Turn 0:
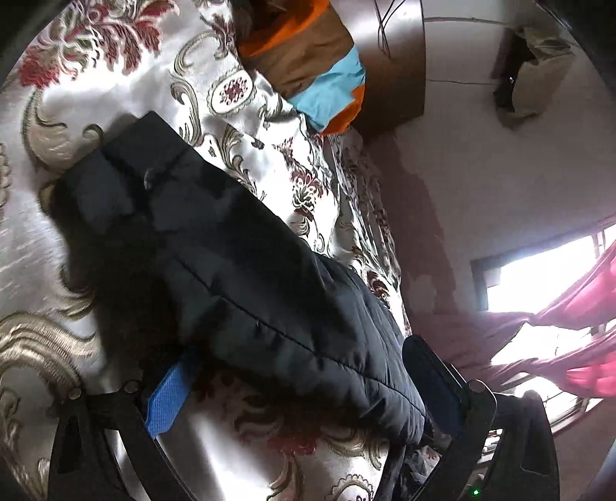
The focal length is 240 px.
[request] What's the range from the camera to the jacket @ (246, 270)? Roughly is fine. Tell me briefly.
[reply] Measured from the camera, the jacket @ (246, 270) is 12 centimeters away.
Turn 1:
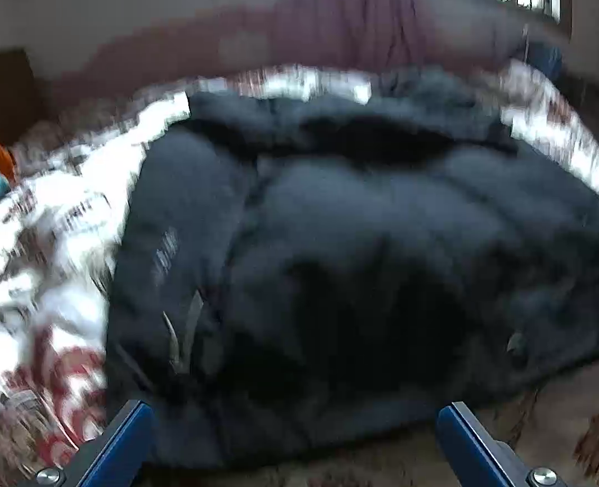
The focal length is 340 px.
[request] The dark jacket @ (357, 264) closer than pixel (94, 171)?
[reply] Yes
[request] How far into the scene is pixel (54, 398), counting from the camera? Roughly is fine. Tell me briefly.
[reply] The depth at pixel (54, 398) is 15 centimeters.
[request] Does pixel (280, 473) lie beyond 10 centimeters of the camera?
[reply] Yes
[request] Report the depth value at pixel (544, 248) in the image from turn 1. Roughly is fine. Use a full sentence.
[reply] The image puts pixel (544, 248) in the image from turn 1 at a depth of 19 centimeters.
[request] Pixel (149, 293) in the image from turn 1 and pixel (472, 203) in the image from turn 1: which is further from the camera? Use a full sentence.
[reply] In terms of distance to the camera, between pixel (149, 293) in the image from turn 1 and pixel (472, 203) in the image from turn 1 the larger belongs to pixel (472, 203) in the image from turn 1.
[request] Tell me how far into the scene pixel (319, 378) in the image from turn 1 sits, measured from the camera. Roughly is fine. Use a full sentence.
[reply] Pixel (319, 378) in the image from turn 1 is at a depth of 16 centimeters.
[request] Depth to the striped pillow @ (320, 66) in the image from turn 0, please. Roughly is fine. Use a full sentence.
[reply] The distance from the camera to the striped pillow @ (320, 66) in the image from turn 0 comes out to 38 centimeters.
